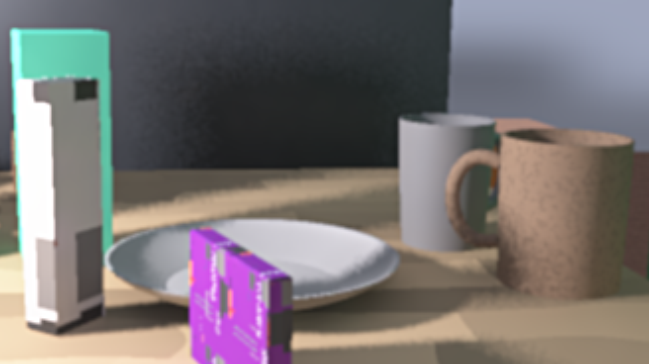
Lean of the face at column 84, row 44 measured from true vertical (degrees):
1
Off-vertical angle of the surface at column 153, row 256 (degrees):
63
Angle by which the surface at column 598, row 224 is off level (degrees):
89
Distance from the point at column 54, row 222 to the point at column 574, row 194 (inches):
12
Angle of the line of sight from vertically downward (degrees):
79
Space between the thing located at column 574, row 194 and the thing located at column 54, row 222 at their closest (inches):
9
